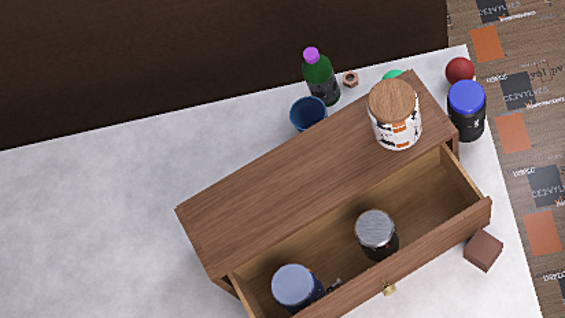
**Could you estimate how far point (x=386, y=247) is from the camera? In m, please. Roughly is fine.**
1.2 m

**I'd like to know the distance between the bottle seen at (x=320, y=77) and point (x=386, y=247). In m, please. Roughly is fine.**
0.4 m

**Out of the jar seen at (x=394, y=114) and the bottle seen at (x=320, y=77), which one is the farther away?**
the bottle

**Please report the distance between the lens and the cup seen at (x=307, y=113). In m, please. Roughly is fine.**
1.4 m

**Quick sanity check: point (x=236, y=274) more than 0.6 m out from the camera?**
yes

